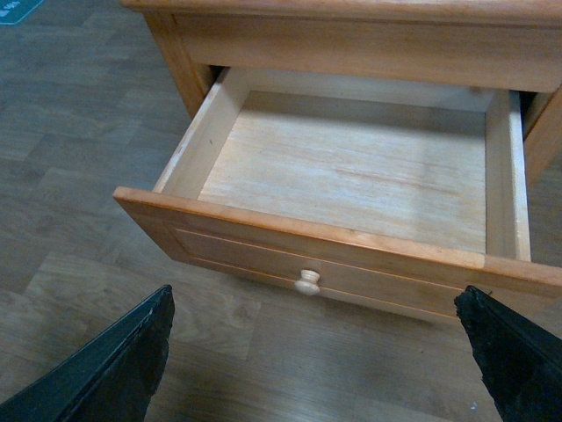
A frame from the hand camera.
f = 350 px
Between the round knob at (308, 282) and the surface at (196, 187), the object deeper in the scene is the surface at (196, 187).
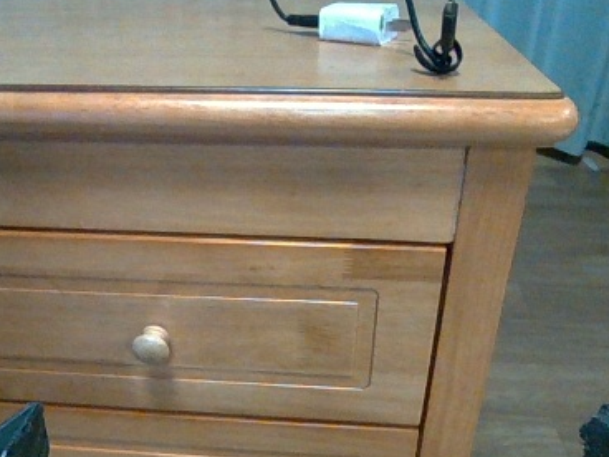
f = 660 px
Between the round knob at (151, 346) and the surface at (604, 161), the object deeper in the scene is the surface at (604, 161).
